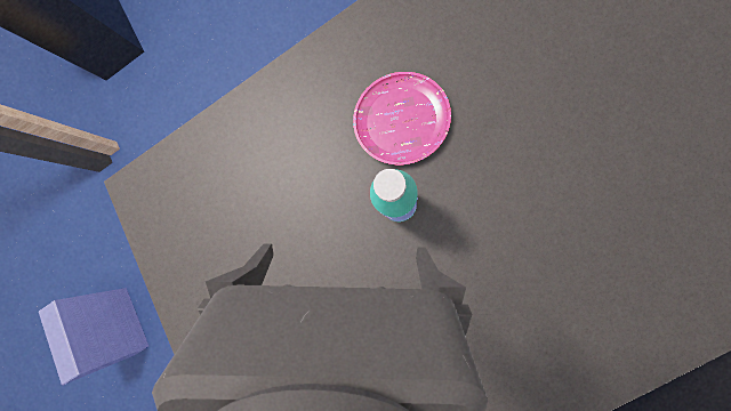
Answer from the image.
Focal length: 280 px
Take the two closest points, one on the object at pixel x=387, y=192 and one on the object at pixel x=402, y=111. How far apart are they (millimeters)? 31 mm
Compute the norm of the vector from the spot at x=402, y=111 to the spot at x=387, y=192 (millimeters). 221 mm
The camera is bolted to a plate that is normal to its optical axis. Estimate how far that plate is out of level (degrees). 12°
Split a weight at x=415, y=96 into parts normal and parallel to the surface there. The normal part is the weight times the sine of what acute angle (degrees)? 89°
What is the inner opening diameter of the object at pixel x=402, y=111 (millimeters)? 139 mm
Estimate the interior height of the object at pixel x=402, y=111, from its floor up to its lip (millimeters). 11 mm
